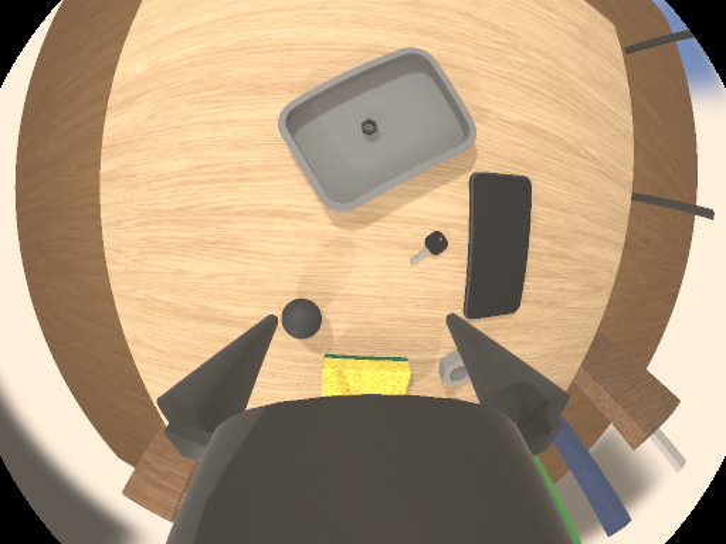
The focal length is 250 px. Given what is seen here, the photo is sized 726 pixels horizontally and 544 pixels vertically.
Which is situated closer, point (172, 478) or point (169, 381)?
point (169, 381)

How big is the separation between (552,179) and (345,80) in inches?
9.51

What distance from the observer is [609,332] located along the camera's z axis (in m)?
1.490

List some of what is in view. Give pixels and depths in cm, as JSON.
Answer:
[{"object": "nut", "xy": [370, 122], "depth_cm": 19.4}, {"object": "ball", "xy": [301, 319], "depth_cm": 21.8}, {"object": "key", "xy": [431, 245], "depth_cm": 23.5}, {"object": "sponge", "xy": [365, 374], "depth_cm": 25.1}, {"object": "tray", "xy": [400, 138], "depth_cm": 20.3}, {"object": "phone", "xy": [496, 244], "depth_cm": 23.2}]

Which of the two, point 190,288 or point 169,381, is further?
point 169,381

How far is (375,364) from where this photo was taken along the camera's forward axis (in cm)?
26.2

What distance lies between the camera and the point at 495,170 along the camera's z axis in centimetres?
21.6

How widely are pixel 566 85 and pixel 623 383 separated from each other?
164.5 cm

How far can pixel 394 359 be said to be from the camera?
27.4cm

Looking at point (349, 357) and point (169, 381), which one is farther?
point (169, 381)

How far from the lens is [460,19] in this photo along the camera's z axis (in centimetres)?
15.9

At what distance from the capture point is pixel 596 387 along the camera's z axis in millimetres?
856

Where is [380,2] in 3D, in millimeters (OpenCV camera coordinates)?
(18, -279, 154)

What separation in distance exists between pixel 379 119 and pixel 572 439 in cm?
245.9

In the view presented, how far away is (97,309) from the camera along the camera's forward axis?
1.264 meters

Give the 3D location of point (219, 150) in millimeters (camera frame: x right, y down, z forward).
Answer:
(-141, -119, 201)

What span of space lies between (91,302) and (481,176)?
2651 mm

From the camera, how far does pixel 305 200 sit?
22.2cm
